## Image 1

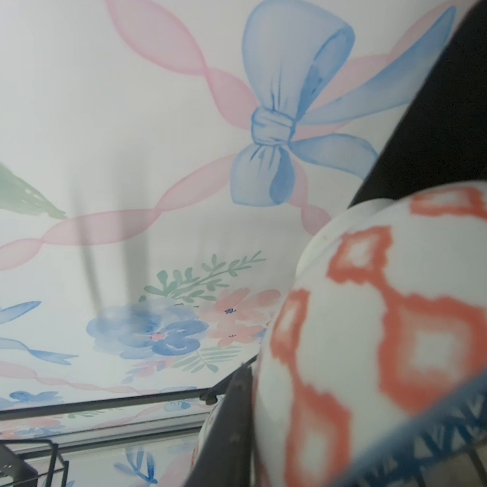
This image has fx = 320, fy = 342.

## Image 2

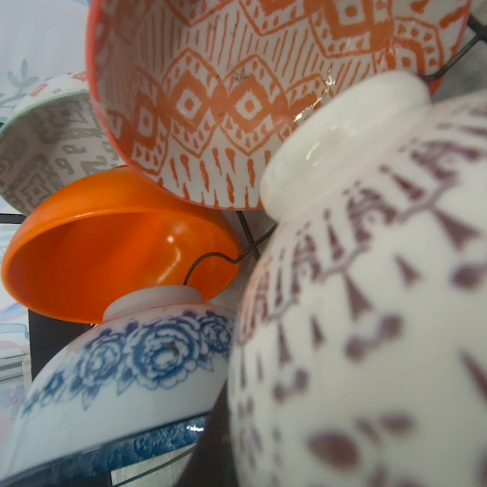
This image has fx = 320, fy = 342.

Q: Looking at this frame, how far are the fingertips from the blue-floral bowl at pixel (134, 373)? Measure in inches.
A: From the fingertips, the distance to the blue-floral bowl at pixel (134, 373) comes to 1.6 inches.
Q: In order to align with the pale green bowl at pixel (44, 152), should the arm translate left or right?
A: With respect to the fingers, the pale green bowl at pixel (44, 152) is located on the left.
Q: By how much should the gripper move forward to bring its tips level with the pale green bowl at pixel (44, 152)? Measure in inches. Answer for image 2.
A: Looking down the gripper's axis, the fingertips are behind the pale green bowl at pixel (44, 152) by 4.7 inches.
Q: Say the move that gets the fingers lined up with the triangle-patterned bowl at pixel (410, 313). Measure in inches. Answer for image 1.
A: The sideways and vertical offset from the gripper's axis to the triangle-patterned bowl at pixel (410, 313) is 0.9 inches to the right and 1.9 inches up.
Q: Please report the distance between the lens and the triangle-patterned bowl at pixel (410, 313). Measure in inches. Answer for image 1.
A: The camera is separated from the triangle-patterned bowl at pixel (410, 313) by 2.1 inches.
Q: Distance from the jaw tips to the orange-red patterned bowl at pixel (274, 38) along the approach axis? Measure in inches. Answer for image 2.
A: In the gripper's forward direction, the gap from the tips to the orange-red patterned bowl at pixel (274, 38) measures 3.1 inches.
